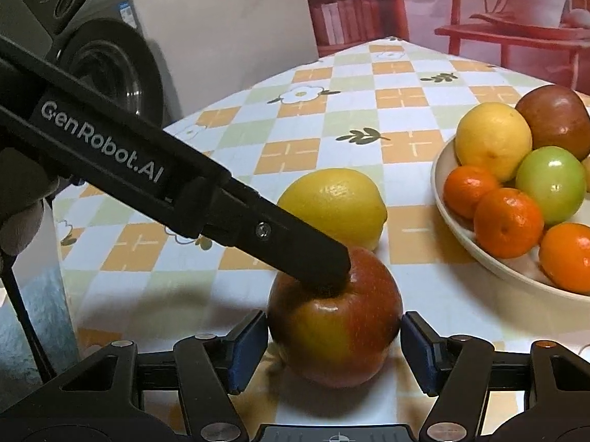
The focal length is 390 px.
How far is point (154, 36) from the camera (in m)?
1.089
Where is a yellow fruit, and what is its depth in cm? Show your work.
Location: (339, 201)
Endpoints: (299, 177), (383, 226)
Apparent size = √((383 − 299)² + (226 − 177)²) = 97 px
Actual size ≈ 5.3 cm
Distance from the camera = focal length × actual size / apparent size = 390 × 5.3 / 97 = 21.3 cm
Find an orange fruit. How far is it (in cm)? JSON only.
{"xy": [573, 254], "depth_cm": 16.5}
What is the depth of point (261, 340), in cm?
12.6
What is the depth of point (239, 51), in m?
1.116
